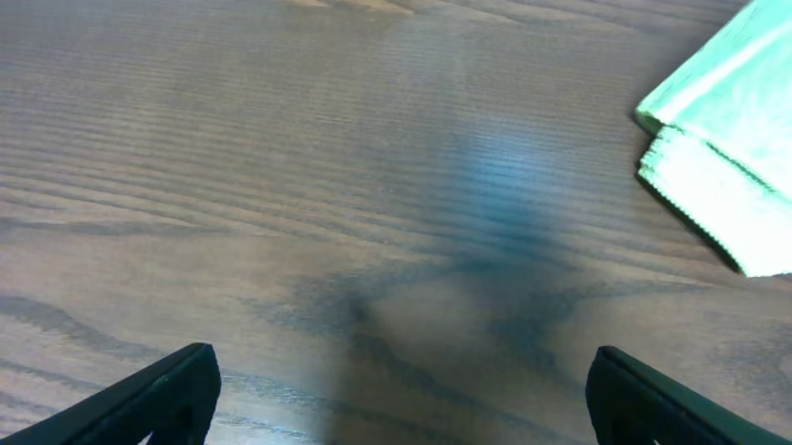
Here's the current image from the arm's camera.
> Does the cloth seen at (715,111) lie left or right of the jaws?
right
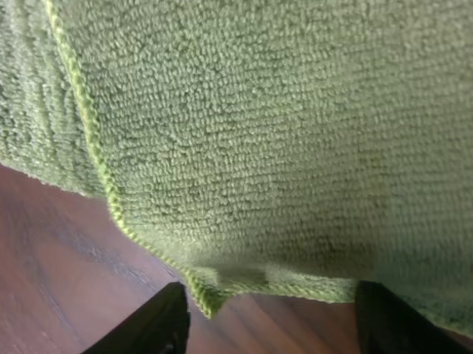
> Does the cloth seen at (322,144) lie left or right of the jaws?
right
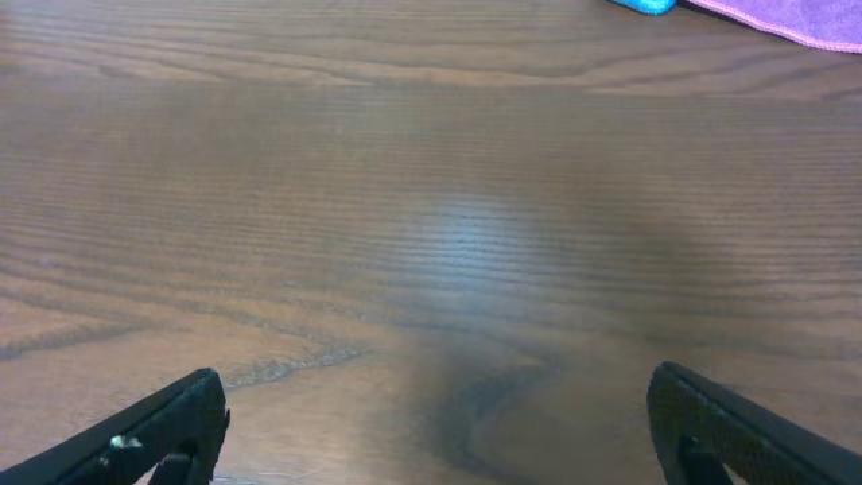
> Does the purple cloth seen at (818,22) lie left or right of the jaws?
right
